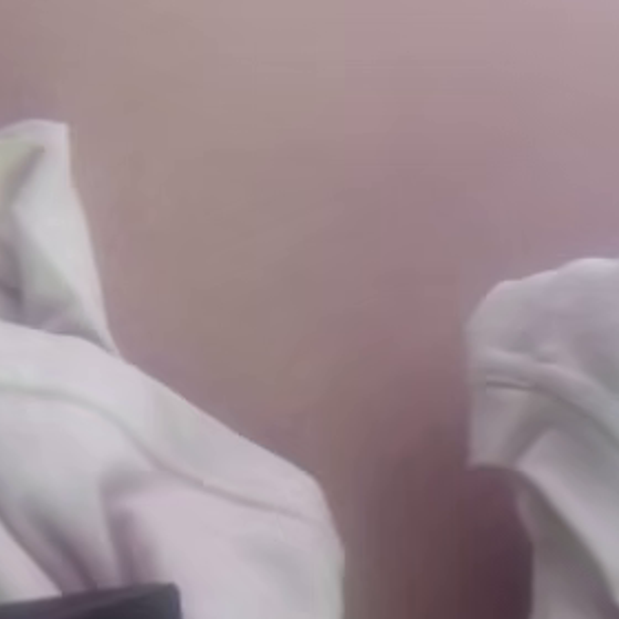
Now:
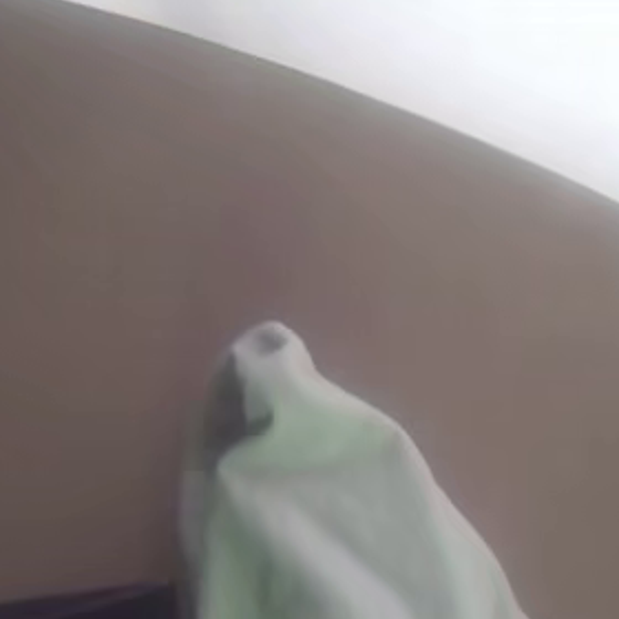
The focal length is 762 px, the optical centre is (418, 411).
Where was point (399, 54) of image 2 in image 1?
out of view
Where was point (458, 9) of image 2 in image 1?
out of view
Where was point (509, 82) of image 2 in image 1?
out of view
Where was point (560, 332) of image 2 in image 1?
out of view
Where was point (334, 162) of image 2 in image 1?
out of view
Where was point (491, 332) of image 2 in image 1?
out of view
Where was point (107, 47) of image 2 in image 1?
out of view
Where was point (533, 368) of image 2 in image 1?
out of view
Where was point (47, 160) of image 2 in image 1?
out of view
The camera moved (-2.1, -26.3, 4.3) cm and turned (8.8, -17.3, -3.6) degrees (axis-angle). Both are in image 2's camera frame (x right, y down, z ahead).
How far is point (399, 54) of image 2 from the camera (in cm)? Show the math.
Same point in image 1: out of view, so can't triangulate
Depth by eye ≈ 52.2 cm
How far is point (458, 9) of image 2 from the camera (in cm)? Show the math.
Same point in image 1: out of view, so can't triangulate
Depth by eye ≈ 47.1 cm
